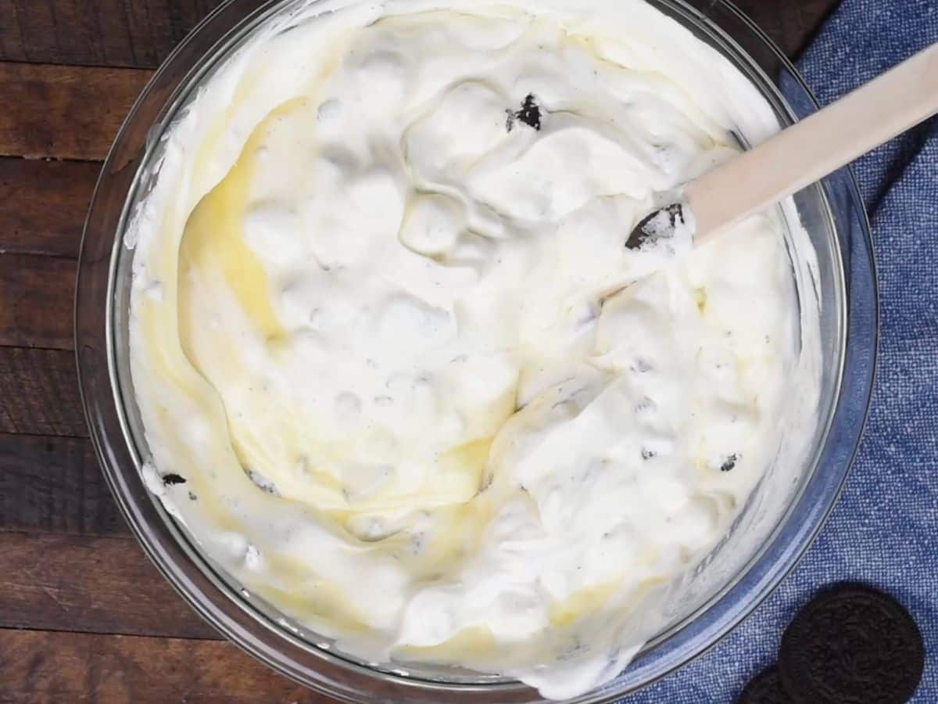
The chocolate cookie crumb seen at <656, 226> — how long is it?
~19 millimeters
